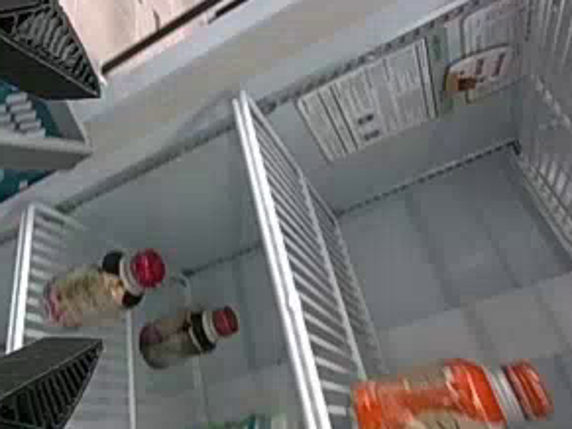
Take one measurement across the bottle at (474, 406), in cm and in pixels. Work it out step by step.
Physical size ≈ 13.1 cm
Endpoints: (352, 406), (551, 406)
Size in the image = 551 - 352 = 199 px
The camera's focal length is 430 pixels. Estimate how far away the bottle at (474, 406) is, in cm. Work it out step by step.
Distance = focal length × physical size / size in the image = 430 × 13.1 / 199 = 28.3 cm
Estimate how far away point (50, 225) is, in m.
0.509
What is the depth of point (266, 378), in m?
0.642
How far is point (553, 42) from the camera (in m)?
0.391
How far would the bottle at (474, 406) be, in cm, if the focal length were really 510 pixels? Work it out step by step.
Distance = focal length × physical size / size in the image = 510 × 13.1 / 199 = 33.6 cm
